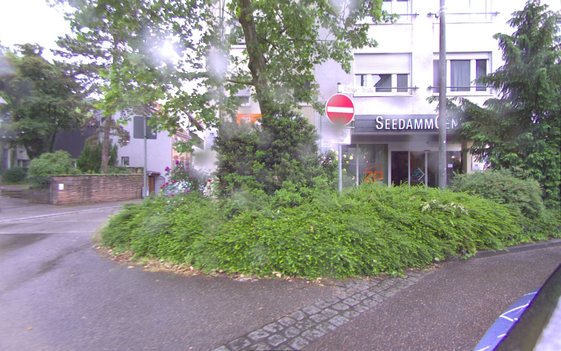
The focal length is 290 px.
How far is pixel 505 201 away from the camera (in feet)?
21.1

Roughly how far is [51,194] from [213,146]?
17393 mm

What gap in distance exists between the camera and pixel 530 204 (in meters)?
6.19

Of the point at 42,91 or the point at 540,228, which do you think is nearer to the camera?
the point at 540,228

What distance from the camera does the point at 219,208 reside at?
18.3 ft

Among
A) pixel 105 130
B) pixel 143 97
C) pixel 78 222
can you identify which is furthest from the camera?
pixel 105 130

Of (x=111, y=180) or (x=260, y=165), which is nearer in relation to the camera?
(x=260, y=165)

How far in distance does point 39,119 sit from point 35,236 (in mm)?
21542

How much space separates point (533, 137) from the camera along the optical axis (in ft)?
22.9

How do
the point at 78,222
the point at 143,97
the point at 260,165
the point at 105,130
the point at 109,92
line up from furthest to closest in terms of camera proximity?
1. the point at 105,130
2. the point at 78,222
3. the point at 143,97
4. the point at 109,92
5. the point at 260,165

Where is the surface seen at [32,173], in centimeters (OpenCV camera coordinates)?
(-1621, 6, 1926)

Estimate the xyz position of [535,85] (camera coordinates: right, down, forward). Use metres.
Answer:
(5.92, -1.91, 6.64)

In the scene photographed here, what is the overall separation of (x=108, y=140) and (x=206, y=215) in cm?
2083

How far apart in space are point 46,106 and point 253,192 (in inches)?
1229

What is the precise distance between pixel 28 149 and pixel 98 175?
939 centimetres

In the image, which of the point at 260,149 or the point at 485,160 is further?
the point at 485,160

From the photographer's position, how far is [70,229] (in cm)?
891

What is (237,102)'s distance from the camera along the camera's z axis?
19.7 ft

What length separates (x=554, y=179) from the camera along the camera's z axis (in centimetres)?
687

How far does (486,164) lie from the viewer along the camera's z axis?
7436 millimetres

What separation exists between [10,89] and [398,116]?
29.9 meters

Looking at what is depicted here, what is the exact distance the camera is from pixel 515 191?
20.9ft

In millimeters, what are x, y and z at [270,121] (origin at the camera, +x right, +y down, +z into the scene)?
(-143, -1056, 6317)
